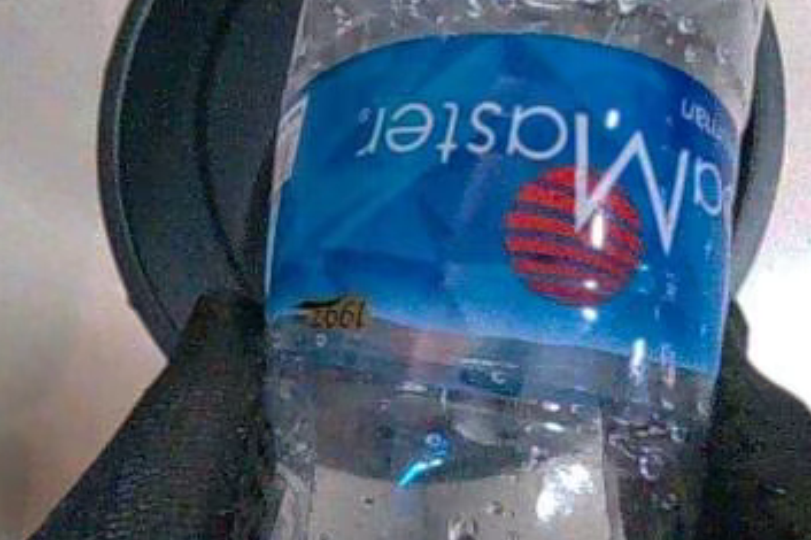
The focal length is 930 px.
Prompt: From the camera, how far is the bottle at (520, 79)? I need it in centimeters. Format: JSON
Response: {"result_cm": 7.6}

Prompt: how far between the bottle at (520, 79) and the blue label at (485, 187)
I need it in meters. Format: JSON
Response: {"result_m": 0.010}

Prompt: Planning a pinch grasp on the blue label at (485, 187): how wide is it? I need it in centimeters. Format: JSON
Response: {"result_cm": 2.5}

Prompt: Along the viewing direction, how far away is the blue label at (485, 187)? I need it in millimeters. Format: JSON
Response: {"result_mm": 74}

